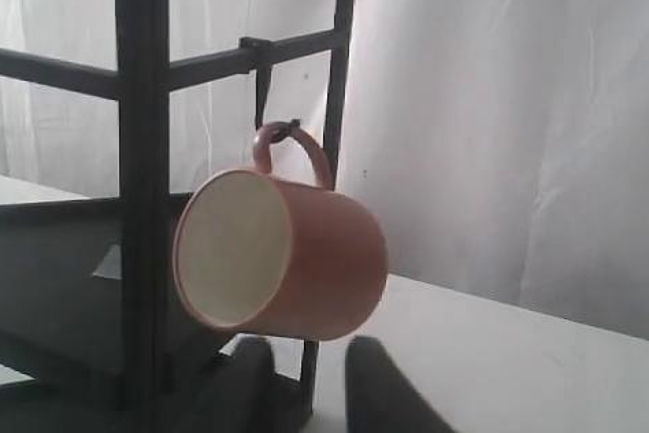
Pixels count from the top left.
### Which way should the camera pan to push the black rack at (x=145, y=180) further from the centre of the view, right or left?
Right.

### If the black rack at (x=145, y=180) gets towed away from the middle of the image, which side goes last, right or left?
Right.

